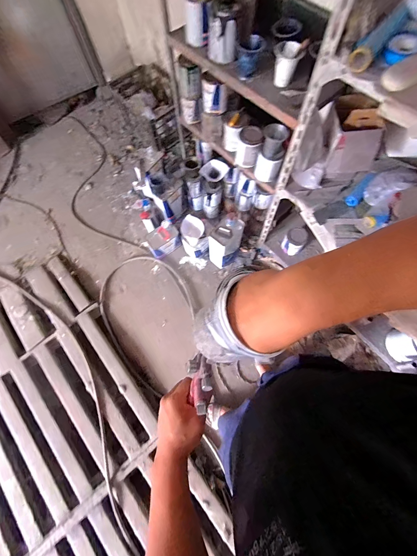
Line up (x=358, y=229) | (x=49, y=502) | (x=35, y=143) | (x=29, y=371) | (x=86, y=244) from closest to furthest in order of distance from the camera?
(x=358, y=229), (x=49, y=502), (x=29, y=371), (x=86, y=244), (x=35, y=143)

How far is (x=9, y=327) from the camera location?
1.407m

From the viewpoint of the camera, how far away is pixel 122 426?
1224 mm

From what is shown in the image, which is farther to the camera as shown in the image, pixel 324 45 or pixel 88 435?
pixel 88 435

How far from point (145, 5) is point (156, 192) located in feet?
3.814

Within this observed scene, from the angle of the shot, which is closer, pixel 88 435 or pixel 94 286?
pixel 88 435

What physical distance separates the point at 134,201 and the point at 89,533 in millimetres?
1746

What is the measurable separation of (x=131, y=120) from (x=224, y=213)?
99.2 centimetres

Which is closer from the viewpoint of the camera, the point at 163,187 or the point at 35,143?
the point at 163,187

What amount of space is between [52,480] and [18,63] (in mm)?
2657

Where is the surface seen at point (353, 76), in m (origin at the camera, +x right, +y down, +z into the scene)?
(0.304, -0.423, 0.508)

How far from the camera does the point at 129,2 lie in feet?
4.976

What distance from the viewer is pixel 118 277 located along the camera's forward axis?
1.513m

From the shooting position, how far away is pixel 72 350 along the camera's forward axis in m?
1.339

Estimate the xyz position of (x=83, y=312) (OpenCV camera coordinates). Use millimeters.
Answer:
(-705, 192, 1416)

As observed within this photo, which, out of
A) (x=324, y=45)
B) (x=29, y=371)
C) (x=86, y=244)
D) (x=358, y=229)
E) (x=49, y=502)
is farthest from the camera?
(x=86, y=244)

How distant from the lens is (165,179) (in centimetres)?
137.0

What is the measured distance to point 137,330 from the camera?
1.404 meters

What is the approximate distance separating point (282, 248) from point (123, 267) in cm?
95.9

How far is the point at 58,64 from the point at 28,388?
228.9cm

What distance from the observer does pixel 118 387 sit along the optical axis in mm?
1288

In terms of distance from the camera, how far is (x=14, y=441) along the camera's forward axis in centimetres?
121.9

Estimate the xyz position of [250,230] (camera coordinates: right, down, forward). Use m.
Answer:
(0.260, -0.292, 1.519)
